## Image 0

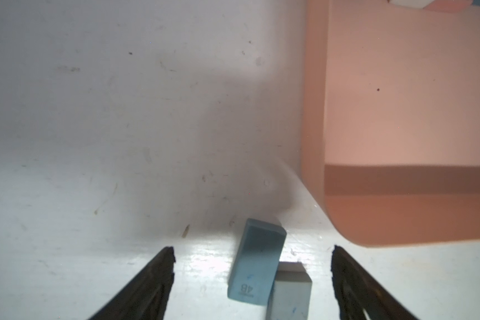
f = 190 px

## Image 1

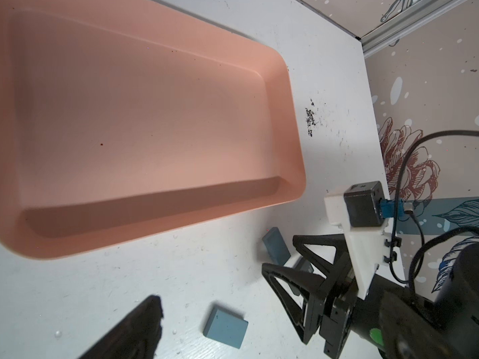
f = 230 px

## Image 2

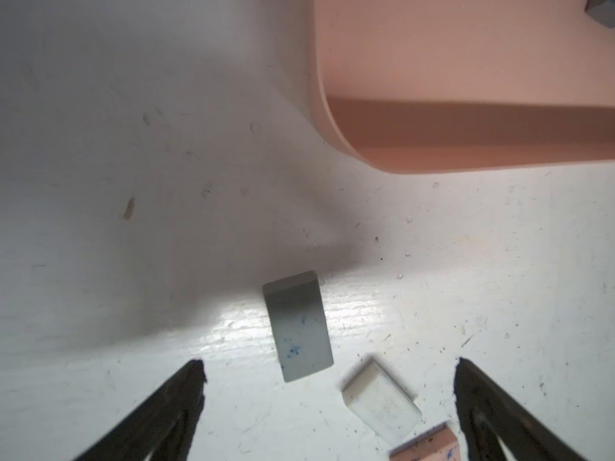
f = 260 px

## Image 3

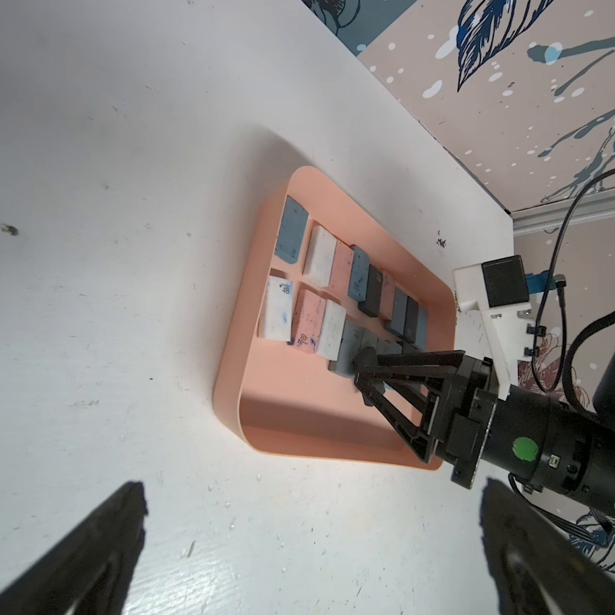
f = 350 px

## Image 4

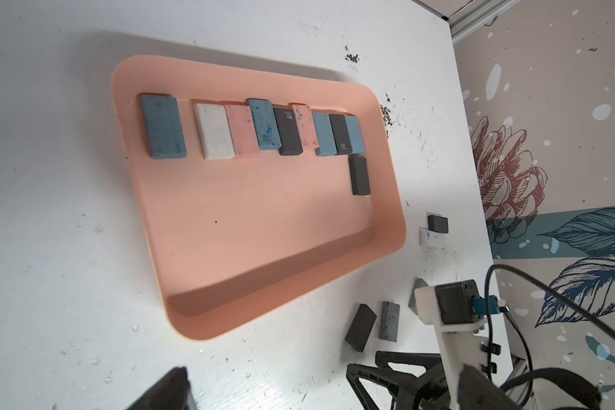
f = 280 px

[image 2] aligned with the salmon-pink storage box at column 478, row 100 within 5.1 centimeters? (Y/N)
N
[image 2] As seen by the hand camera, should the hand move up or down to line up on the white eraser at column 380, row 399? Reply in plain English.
Move down in the image.
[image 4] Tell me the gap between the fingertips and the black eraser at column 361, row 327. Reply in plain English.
It measures 24.7 centimeters.
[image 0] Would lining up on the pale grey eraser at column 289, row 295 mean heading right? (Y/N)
Y
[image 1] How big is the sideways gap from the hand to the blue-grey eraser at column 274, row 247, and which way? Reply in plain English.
Something like 0.7 centimeters to the right.
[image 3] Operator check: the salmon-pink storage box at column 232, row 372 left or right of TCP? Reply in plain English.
From what I can see, left.
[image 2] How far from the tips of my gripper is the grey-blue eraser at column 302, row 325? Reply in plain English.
My estimate: 2.7 centimeters.
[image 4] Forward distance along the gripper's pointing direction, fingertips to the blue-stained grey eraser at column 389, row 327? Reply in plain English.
The blue-stained grey eraser at column 389, row 327 is 19.8 centimeters ahead.
